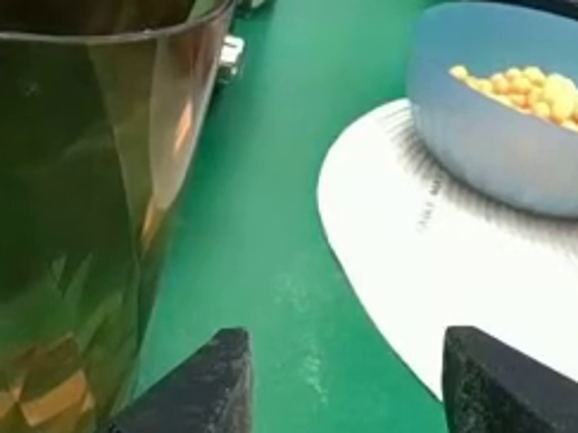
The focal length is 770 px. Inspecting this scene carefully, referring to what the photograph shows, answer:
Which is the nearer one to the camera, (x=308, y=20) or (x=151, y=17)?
(x=151, y=17)

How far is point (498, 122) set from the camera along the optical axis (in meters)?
0.37

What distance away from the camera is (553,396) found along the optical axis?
3.22 inches

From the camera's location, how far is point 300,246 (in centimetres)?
35.9

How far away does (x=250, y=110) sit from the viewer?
455 mm

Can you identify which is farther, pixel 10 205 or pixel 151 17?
pixel 151 17

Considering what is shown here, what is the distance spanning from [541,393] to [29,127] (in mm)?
102

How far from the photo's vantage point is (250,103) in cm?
46.4

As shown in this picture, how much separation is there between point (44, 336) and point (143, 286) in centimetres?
2.6

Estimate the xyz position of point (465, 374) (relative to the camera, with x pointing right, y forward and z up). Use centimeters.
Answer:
(2.2, 9.5, -2.0)

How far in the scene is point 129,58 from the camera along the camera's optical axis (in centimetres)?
13.8

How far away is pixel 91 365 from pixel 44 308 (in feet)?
0.09

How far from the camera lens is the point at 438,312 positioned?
0.34 metres

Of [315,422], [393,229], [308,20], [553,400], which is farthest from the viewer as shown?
[308,20]

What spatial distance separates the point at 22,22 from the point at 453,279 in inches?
9.00

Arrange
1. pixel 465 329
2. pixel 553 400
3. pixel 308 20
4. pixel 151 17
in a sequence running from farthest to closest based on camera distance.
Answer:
1. pixel 308 20
2. pixel 151 17
3. pixel 465 329
4. pixel 553 400

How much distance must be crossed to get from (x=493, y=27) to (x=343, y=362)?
28.1 cm

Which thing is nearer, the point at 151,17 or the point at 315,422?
the point at 151,17

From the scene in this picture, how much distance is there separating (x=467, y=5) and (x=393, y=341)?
9.92 inches

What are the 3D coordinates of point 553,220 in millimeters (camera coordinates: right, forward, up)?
(143, 418, -2)

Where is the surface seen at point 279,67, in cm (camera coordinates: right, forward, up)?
(-0.6, 51.3, 9.8)

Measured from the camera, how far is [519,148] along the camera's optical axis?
376 mm

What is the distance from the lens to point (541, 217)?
418mm
